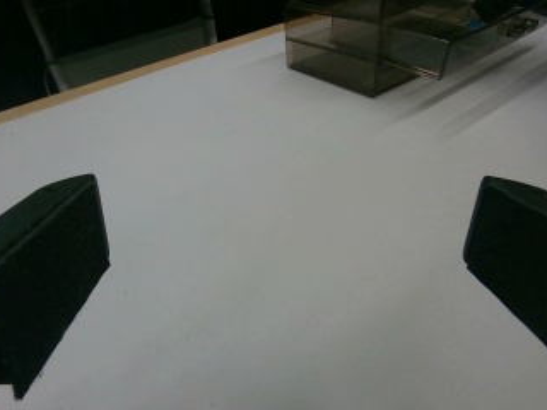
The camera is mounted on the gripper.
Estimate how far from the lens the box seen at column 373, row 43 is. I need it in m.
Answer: roughly 0.344 meters
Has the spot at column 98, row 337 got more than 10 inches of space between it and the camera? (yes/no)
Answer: no
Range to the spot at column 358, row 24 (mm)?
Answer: roughly 346 millimeters
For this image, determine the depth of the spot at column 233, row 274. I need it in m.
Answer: roughly 0.210 meters
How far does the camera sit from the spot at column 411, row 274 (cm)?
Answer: roughly 20.3 centimeters
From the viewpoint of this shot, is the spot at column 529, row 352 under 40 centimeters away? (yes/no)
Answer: yes
